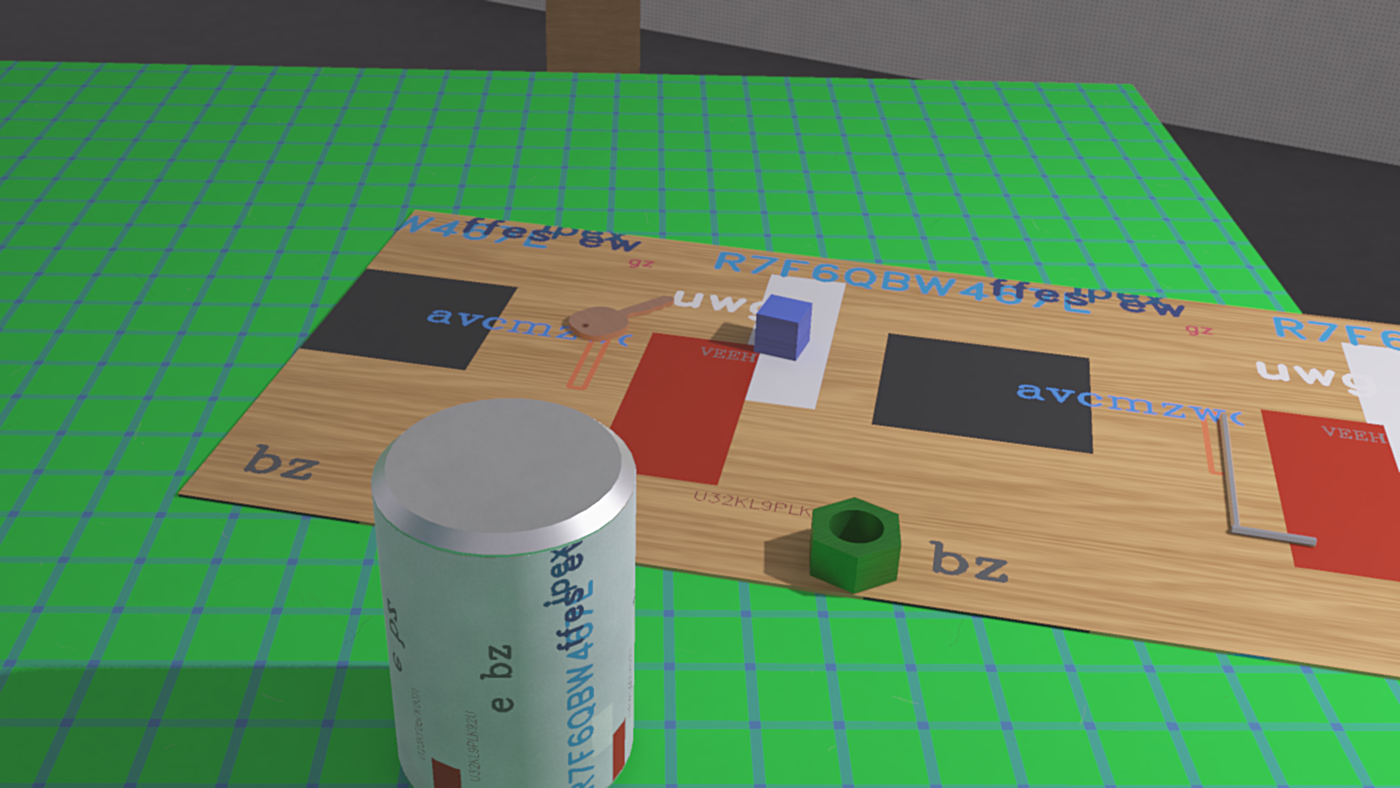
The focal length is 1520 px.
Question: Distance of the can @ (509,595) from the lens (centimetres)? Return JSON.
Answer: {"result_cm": 40.5}

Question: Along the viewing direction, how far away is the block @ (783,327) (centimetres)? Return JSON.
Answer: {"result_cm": 68.2}

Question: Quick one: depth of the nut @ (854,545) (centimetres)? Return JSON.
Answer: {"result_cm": 54.7}

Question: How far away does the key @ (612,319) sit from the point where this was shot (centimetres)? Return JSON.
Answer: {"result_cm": 70.9}

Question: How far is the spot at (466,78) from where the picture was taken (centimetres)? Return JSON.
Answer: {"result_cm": 97.9}

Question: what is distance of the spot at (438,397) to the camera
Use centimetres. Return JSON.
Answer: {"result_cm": 65.3}

